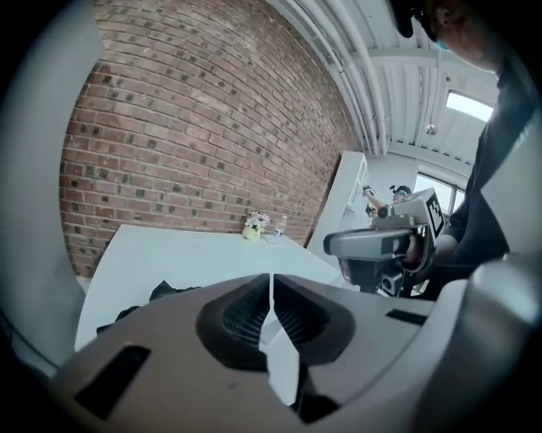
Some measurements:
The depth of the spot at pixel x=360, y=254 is 11.6cm.
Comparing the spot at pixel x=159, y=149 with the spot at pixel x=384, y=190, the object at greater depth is the spot at pixel x=384, y=190.
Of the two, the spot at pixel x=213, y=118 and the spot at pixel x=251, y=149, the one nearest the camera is the spot at pixel x=213, y=118.
